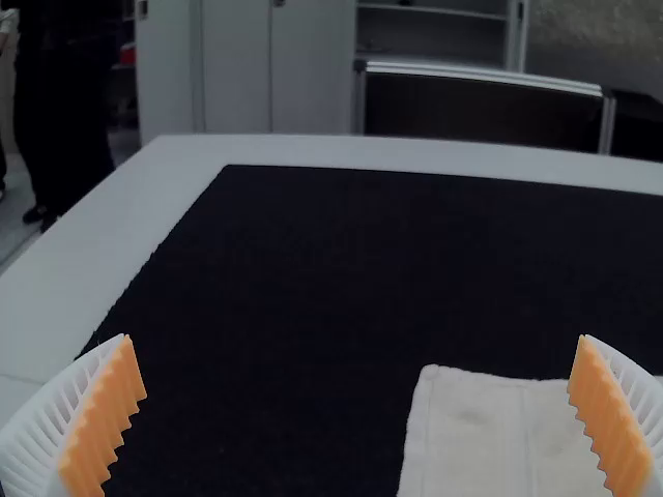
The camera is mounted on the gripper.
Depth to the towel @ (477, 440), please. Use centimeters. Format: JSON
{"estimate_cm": 36.7}

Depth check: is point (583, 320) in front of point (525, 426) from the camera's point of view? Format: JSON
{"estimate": false}

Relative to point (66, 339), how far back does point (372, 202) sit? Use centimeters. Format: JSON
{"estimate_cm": 28.3}

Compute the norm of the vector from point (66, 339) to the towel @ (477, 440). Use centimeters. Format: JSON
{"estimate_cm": 37.5}

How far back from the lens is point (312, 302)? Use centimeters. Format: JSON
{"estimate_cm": 52.3}

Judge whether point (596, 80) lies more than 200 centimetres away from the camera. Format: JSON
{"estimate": true}

